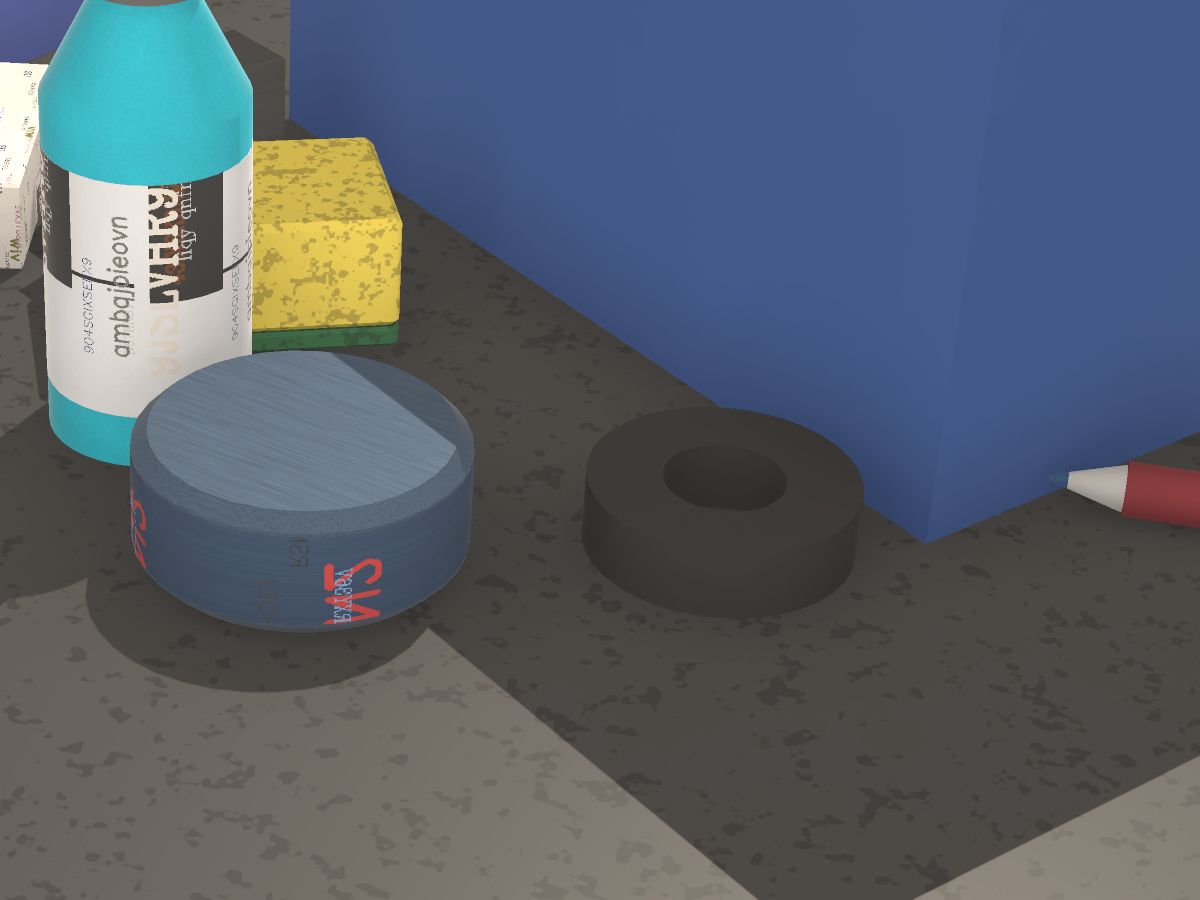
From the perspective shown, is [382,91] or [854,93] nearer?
[854,93]

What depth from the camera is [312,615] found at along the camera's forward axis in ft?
2.348

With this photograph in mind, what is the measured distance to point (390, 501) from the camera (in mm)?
712

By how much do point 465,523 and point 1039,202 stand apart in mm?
163

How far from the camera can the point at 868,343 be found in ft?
2.529

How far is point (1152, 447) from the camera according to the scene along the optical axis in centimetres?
82.3

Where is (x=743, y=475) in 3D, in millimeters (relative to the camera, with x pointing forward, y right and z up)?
(778, 37, -7)

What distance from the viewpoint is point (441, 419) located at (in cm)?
74.5

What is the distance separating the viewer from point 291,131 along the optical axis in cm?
96.2

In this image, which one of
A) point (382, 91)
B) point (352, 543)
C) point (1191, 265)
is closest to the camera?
point (352, 543)

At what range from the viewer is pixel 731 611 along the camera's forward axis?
2.425 feet

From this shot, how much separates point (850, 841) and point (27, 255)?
340 mm

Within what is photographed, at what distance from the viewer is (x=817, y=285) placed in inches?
30.74

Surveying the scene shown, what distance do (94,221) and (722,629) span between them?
0.615 feet

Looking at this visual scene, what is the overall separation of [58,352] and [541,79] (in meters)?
0.167

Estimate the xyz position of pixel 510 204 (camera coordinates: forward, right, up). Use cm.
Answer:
(88.3, -2.7, 7.3)

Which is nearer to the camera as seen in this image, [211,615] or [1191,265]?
[211,615]

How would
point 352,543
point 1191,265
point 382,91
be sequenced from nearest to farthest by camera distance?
point 352,543 → point 1191,265 → point 382,91

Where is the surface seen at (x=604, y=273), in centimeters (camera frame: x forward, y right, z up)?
(85.5, 0.1, 5.1)

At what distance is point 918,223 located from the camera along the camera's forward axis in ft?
2.436

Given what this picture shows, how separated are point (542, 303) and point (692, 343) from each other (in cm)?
6.2

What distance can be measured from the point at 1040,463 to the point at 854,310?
0.068 metres

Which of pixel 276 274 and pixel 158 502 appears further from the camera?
pixel 276 274
